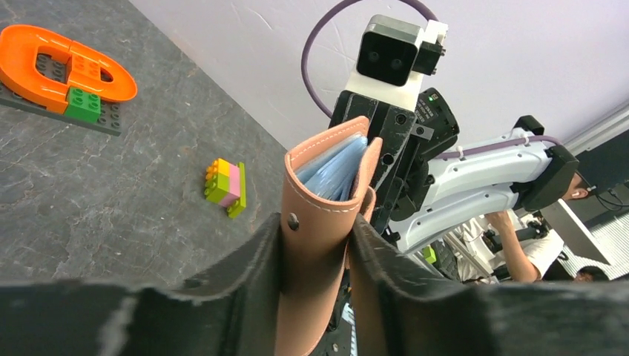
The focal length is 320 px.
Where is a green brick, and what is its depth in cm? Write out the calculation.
Position in the image: (84, 101)
Edges: (79, 119), (87, 92)
Size in the image = √((87 - 79)² + (119 - 92)²) = 28 px
Physical size ≈ 3.4 cm
Depth = focal length × physical size / size in the image = 320 × 3.4 / 28 = 38.9 cm
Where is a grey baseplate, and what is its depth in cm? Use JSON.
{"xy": [51, 68], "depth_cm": 39.5}
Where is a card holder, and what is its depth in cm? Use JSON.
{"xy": [317, 218], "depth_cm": 10.7}
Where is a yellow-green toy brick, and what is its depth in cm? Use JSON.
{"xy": [239, 205], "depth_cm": 47.3}
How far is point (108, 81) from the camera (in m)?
0.44
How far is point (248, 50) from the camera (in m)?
0.70
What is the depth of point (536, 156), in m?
0.41
